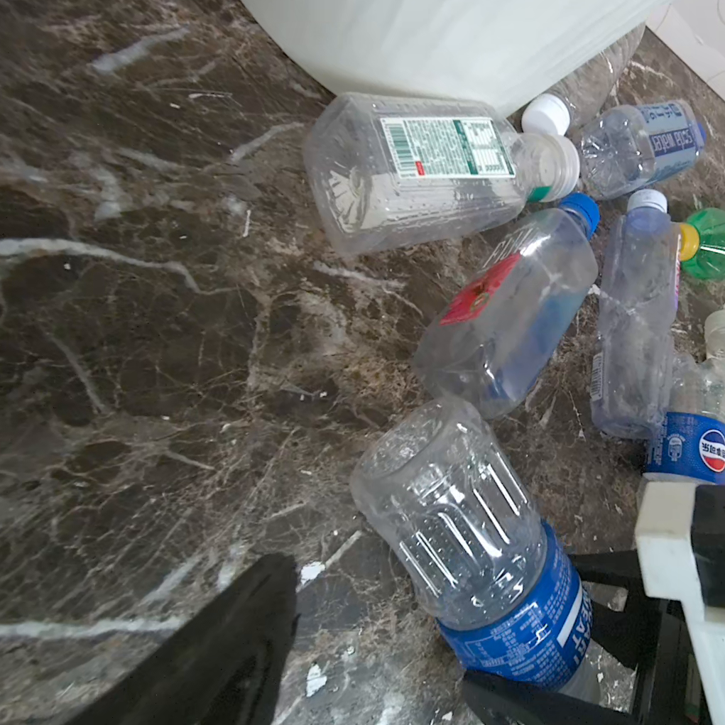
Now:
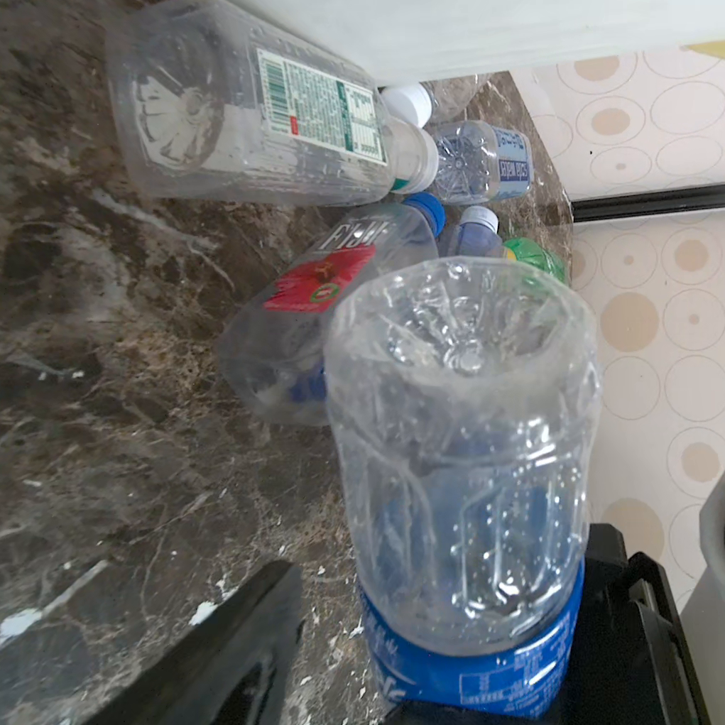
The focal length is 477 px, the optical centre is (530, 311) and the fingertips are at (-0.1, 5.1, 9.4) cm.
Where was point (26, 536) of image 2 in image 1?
[308, 509]
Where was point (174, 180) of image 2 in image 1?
[355, 240]
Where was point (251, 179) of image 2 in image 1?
[395, 221]
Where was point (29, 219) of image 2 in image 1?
[280, 291]
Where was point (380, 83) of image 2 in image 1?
[507, 108]
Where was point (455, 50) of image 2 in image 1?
[547, 45]
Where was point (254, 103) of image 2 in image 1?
[384, 160]
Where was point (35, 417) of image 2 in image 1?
[302, 426]
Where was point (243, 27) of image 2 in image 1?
[367, 106]
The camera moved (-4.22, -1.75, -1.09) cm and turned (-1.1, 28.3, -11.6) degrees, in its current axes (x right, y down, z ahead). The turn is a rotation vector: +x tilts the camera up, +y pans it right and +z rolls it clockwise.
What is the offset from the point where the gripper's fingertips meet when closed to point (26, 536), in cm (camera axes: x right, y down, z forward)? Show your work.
Same point in image 1: (308, 509)
Lens distortion: small
Corrected for the turn = (308, 509) rotated by (1.1, -28.3, 11.6) degrees = (-170, 496)
Shift in x = -170 − 26 = -196 px
Pixels from centre = -170 − 530 = -700 px
Depth = (focal length × move right − pixels from centre × move ahead) ÷ shift = (477 × (-4.22) − (-700) × (-1.09)) ÷ (-196) = (-2012.94 − 763) ÷ (-196) = -2775.94 ÷ (-196) = 14.2 cm
Right of the camera ≈ -15.1 cm
Down from the camera ≈ 6.2 cm
From the fingertips = (right, down, depth) − fingertips = (-15.1, 6.2, 14.2) − (-0.1, 5.1, 9.4) = (-15.0, 1.1, 4.8) cm
Is that point where the fingertips would close? no
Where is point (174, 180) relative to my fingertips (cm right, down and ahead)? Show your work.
Same point in image 1: (355, 240)
Lens distortion: small
Corrected for the turn = (355, 240) rotated by (1.1, -28.3, 11.6) degrees = (24, 122)
Shift in x = 24 − 174 = -150 px
Pixels from centre = 24 − 530 = -506 px
Depth = (focal length × move right − pixels from centre × move ahead) ÷ shift = (477 × (-4.22) − (-506) × (-1.09)) ÷ (-150) = (-2012.94 − 551.54) ÷ (-150) = -2564.48 ÷ (-150) = 17.1 cm
Right of the camera ≈ -12.8 cm
Down from the camera ≈ -4.4 cm
From the fingertips = (right, down, depth) − fingertips = (-12.8, -4.4, 17.1) − (-0.1, 5.1, 9.4) = (-12.7, -9.5, 7.7) cm
Is that point where the fingertips would close? no
